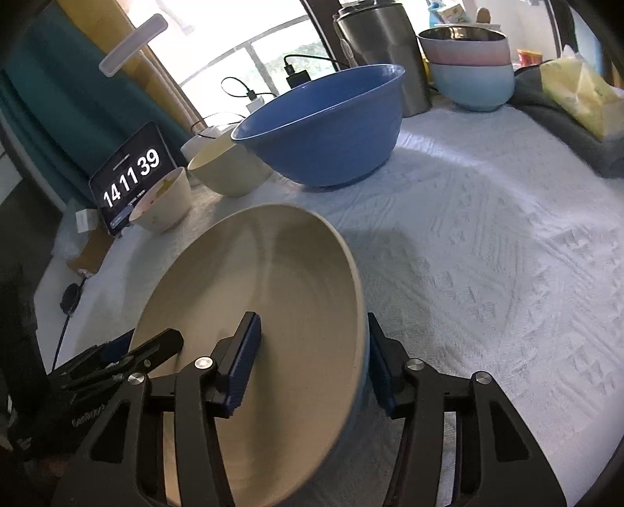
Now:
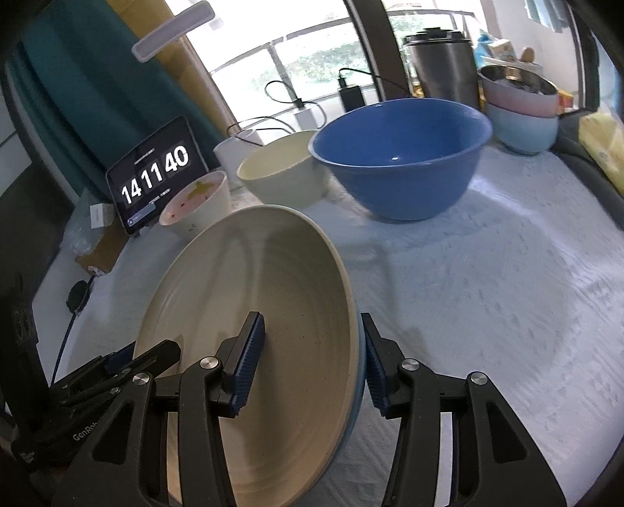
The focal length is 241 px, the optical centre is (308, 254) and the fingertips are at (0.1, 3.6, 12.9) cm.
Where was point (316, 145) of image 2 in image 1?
[245, 127]
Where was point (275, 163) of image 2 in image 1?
[216, 151]
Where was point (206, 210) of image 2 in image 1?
[165, 203]
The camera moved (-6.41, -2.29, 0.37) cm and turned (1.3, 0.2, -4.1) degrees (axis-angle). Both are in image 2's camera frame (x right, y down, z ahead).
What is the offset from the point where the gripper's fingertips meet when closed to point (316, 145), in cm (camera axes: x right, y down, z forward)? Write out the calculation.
In image 1: (245, 127)
Lens distortion: too large to triangulate
Estimated depth ≈ 20.4 cm
Right of the camera ≈ 0.7 cm
Down from the camera ≈ -10.0 cm
From the fingertips = (right, down, depth) − fingertips = (0.7, -10.0, 20.4) − (0.1, 3.6, 12.9) = (0.6, -13.6, 7.5) cm
Between the fingers? no
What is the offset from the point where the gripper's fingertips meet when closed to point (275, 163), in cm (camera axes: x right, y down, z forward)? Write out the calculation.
In image 1: (216, 151)
Lens distortion: too large to triangulate
Estimated depth ≈ 31.4 cm
Right of the camera ≈ -4.7 cm
Down from the camera ≈ -12.6 cm
From the fingertips = (right, down, depth) − fingertips = (-4.7, -12.6, 31.4) − (0.1, 3.6, 12.9) = (-4.8, -16.2, 18.5) cm
Between the fingers? no
